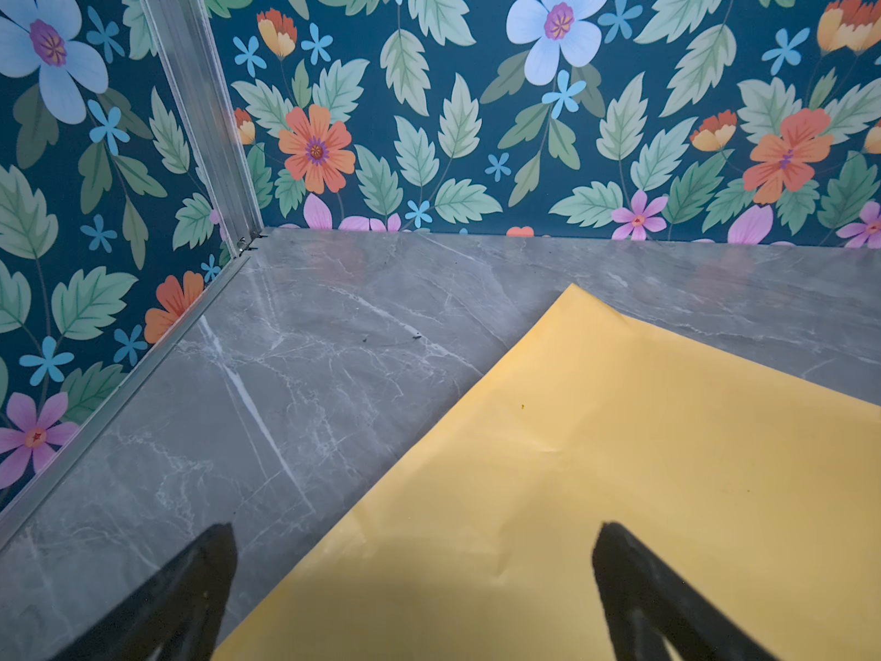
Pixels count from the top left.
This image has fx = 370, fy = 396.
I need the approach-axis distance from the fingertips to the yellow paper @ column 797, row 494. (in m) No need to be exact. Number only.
0.08
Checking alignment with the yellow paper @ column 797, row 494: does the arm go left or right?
right
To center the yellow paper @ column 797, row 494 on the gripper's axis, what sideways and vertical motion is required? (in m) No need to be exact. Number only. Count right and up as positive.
0.20, -0.07
